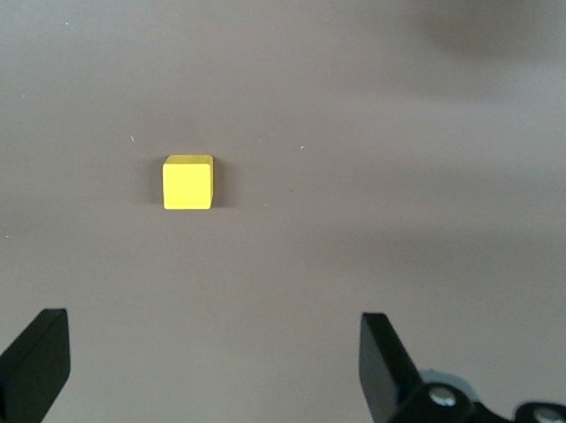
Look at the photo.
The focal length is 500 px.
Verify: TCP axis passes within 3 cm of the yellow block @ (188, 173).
No.
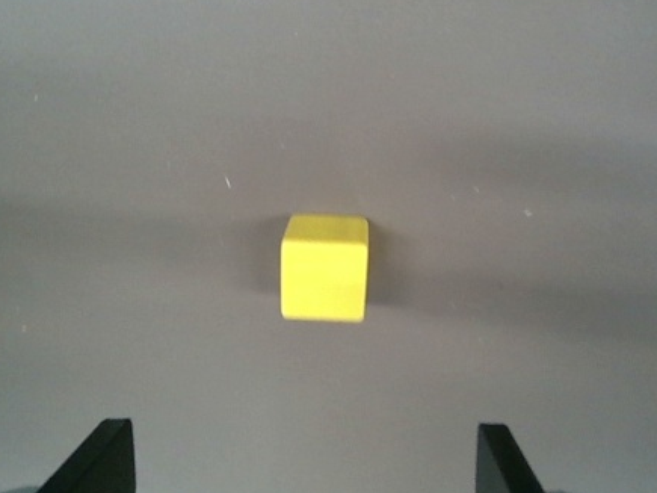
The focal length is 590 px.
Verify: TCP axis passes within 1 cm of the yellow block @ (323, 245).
No.
